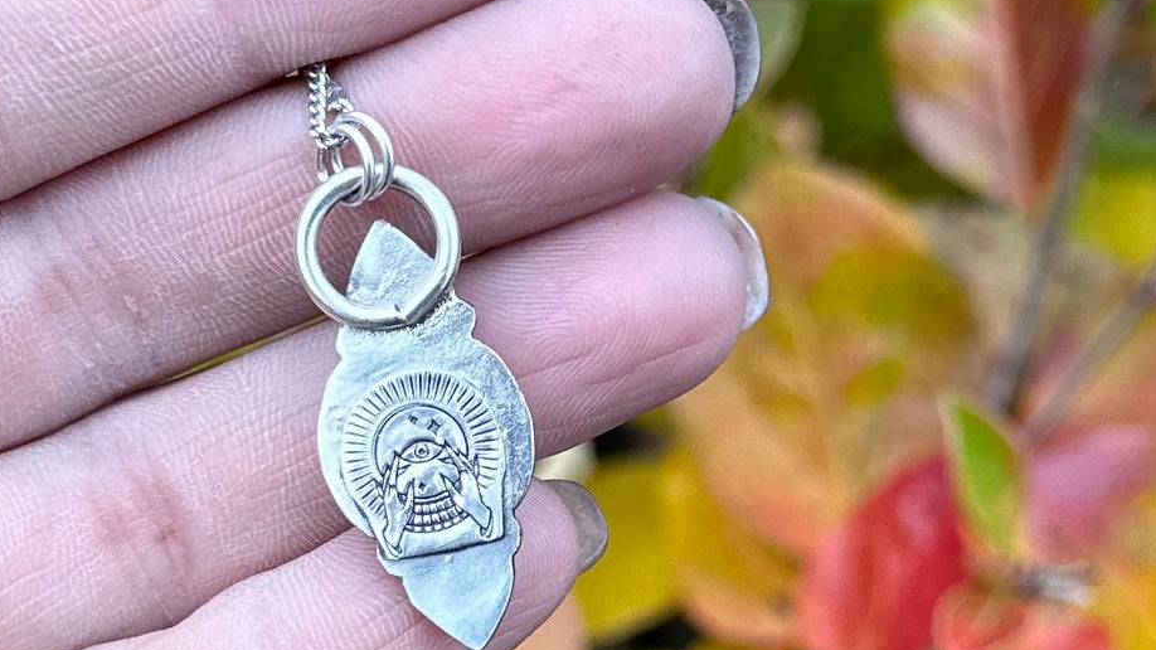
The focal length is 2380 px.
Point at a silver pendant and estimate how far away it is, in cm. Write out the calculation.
Location: (418, 421)
Endpoints: (346, 178), (477, 649)
Apparent span = √((477 − 346)² + (649 − 178)²) = 489 px
True span ≈ 3.9 cm
Distance from the camera = focal length × true span / apparent span = 2380 × 3.9 / 489 = 19.0 cm
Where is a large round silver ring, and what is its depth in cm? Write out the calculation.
Location: (378, 307)
Endpoints: (297, 237), (457, 266)
Apparent span = √((457 − 297)² + (266 − 237)²) = 163 px
True span ≈ 1.3 cm
Distance from the camera = focal length × true span / apparent span = 2380 × 1.3 / 163 = 19.0 cm
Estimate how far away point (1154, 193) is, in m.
0.24
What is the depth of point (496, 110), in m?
0.19
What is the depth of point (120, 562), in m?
0.20
